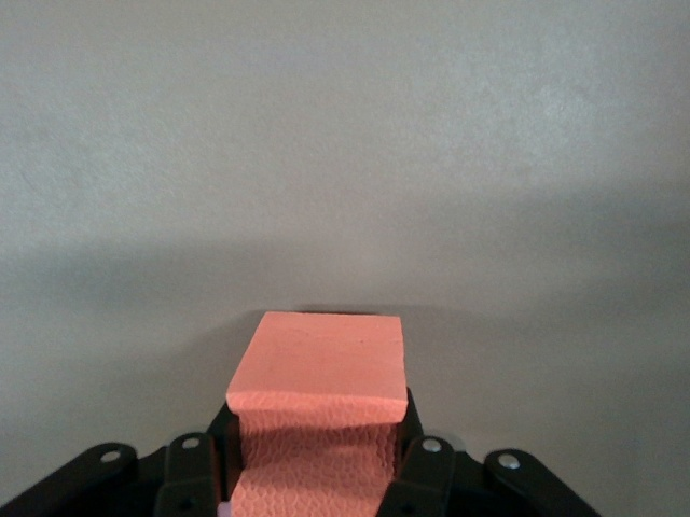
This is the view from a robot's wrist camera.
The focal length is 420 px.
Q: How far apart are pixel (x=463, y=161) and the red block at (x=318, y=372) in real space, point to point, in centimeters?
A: 11.8 centimeters
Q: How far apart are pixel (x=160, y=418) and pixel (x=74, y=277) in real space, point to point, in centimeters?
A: 8.2 centimeters
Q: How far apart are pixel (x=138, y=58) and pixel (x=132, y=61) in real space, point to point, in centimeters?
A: 0.3 centimeters
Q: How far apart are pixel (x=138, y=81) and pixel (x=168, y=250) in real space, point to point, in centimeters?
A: 7.7 centimeters
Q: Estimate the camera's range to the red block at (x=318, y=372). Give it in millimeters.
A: 142 millimeters
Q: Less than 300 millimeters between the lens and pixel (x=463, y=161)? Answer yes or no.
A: Yes
